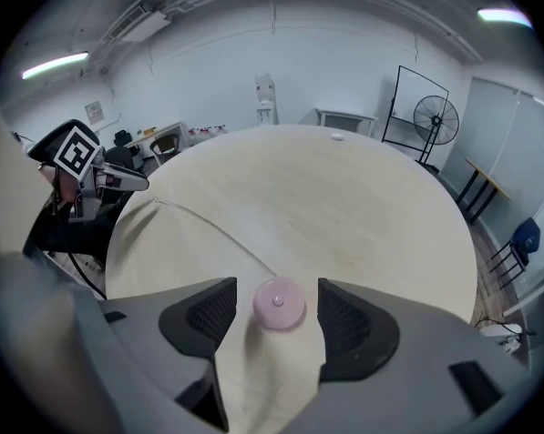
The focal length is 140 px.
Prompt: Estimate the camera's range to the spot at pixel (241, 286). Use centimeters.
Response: 15.7cm

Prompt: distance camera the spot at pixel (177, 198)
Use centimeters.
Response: 29.0cm

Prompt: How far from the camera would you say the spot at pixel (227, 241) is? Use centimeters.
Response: 20.3cm

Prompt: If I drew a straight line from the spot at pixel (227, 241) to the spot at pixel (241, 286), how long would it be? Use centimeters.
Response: 7.2cm

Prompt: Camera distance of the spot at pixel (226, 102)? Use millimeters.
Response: 1951mm

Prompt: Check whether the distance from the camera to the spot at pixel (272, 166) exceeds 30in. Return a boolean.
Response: False

